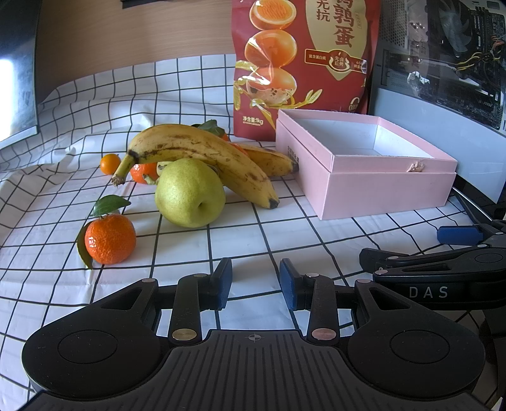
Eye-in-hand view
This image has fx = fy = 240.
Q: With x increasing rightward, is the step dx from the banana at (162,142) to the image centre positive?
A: yes
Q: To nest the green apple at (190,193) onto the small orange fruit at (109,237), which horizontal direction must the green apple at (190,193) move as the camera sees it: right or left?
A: left
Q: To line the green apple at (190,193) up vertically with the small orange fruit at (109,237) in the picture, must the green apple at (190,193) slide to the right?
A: no
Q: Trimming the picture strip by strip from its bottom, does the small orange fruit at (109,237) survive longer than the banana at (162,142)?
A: no
